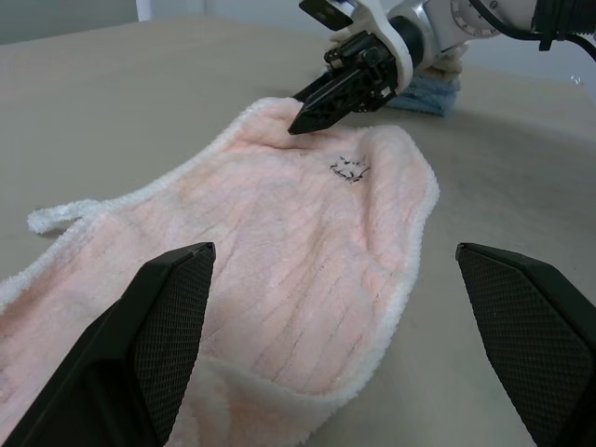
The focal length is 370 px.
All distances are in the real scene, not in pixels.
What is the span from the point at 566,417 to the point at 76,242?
21.8 cm

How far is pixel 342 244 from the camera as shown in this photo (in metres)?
0.216

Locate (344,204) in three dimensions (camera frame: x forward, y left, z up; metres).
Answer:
(0.250, -0.031, 0.015)

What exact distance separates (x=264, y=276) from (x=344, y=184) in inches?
4.18

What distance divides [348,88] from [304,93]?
0.053m

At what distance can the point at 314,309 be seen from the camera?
18.1 cm

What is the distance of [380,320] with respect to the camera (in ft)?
0.581

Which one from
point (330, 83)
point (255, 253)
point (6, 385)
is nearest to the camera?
point (6, 385)

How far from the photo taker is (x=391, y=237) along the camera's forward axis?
22.4cm

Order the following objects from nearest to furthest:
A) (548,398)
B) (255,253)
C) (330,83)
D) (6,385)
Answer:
1. (548,398)
2. (6,385)
3. (255,253)
4. (330,83)

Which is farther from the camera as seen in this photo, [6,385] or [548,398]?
[6,385]

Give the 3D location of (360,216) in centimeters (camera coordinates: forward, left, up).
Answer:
(24.0, -4.1, 0.6)

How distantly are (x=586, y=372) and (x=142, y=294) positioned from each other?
0.076 metres

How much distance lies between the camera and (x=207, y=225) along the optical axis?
0.233m

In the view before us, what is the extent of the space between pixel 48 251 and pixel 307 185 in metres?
0.166

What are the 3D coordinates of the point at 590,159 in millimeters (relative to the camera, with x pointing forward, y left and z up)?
(360, -292, 66)

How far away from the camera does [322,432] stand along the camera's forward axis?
142 millimetres

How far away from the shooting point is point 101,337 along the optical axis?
0.196 feet

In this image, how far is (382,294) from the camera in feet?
0.617

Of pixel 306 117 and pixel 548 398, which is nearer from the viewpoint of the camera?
pixel 548 398

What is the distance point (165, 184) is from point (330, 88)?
5.92 inches

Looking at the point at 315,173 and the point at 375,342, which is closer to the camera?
the point at 375,342

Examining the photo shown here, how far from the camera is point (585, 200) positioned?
0.297 meters
